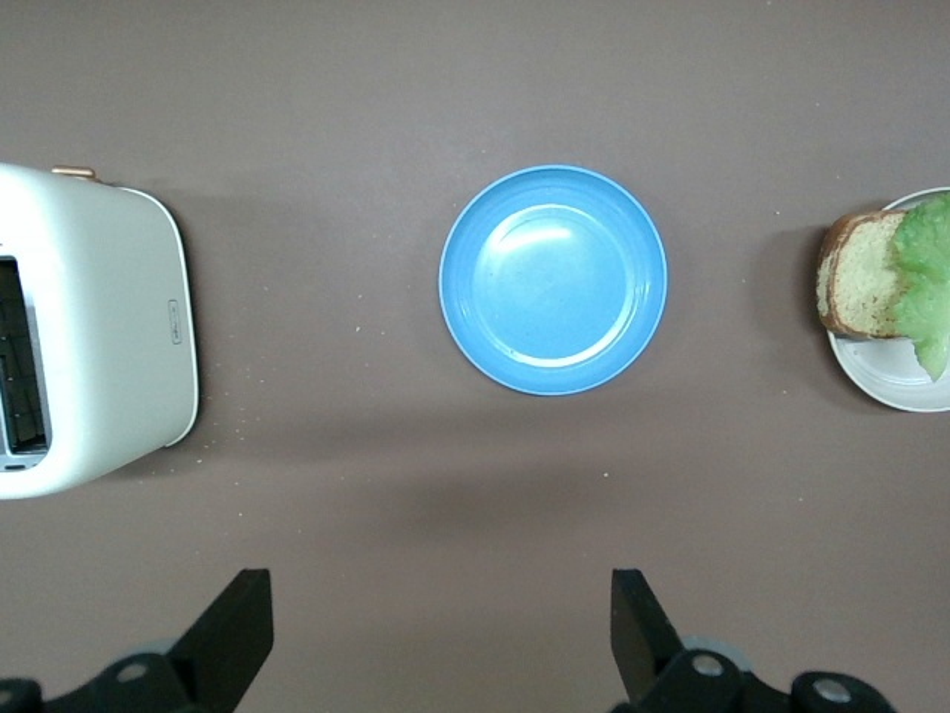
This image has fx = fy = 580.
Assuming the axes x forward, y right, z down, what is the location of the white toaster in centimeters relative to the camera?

(38.7, -26.0, -2.0)

